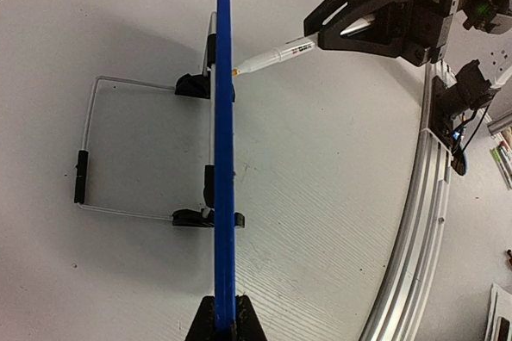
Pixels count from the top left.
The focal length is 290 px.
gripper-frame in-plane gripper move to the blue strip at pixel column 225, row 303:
left: 1 mm / up: 18 mm
